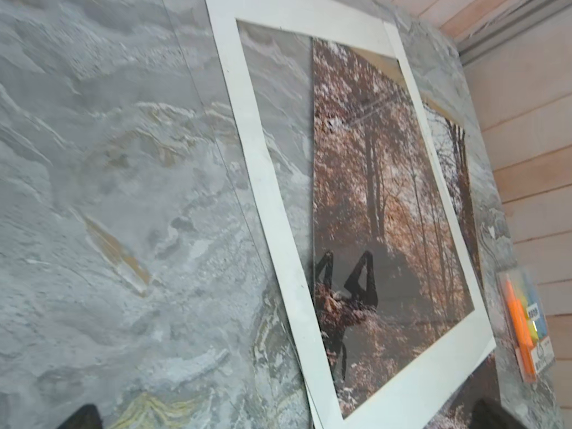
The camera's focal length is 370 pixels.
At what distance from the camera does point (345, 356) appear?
Point (345, 356) sits about 29.1 centimetres away.
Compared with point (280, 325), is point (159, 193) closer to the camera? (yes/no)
yes
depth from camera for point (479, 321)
About 44.8 centimetres.
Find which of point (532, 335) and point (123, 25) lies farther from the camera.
Point (532, 335) is further away.
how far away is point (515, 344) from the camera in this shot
That's 50.8 centimetres.
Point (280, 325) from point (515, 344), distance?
Close to 40.9 centimetres.
